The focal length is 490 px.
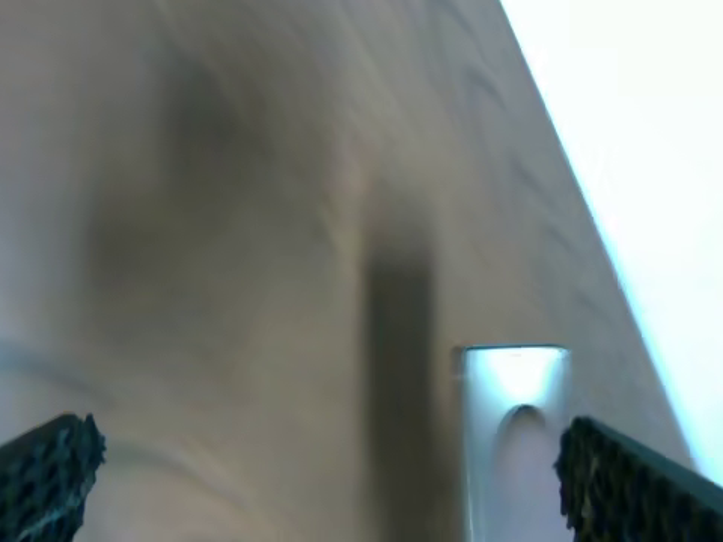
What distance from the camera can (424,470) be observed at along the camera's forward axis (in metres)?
0.451

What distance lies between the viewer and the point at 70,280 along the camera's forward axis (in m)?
0.270

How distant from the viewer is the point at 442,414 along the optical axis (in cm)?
46.7

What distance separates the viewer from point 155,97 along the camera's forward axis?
0.302 m

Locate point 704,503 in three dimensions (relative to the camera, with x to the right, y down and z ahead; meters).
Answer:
(0.046, 0.031, 0.067)

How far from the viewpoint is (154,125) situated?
0.987 feet

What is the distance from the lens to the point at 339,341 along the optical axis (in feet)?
1.286

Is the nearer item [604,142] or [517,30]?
[517,30]

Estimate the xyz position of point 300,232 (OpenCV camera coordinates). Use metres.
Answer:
(-0.047, -0.029, 0.369)

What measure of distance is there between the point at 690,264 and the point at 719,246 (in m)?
0.044

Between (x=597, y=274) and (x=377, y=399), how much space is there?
396 mm

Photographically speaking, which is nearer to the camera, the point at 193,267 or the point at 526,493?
the point at 526,493

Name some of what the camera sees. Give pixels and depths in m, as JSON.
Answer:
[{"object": "phone", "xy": [509, 429], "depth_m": 0.233}]

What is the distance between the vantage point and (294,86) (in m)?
0.367

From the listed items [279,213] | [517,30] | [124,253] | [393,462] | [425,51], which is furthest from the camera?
[517,30]

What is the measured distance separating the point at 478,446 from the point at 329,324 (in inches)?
7.16

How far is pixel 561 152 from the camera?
60.5 cm

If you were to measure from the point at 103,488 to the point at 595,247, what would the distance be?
0.614 meters
